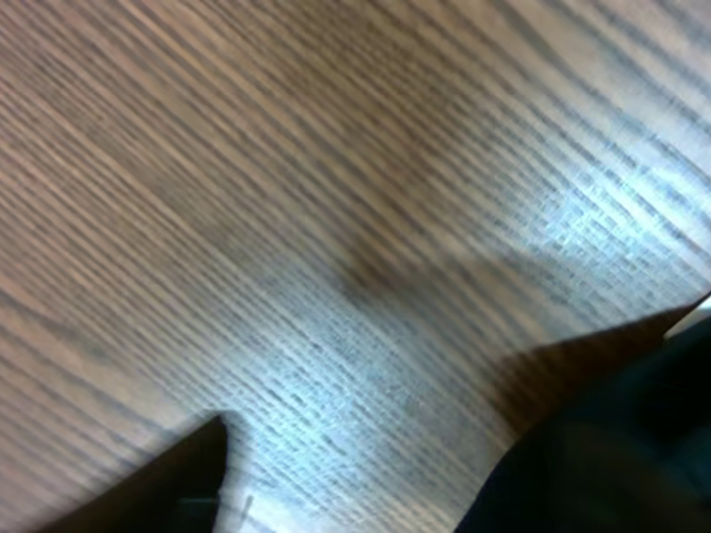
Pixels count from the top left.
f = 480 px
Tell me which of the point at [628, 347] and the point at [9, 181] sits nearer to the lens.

the point at [628, 347]

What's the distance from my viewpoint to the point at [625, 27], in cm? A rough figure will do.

10cm

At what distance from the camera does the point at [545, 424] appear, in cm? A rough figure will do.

13cm

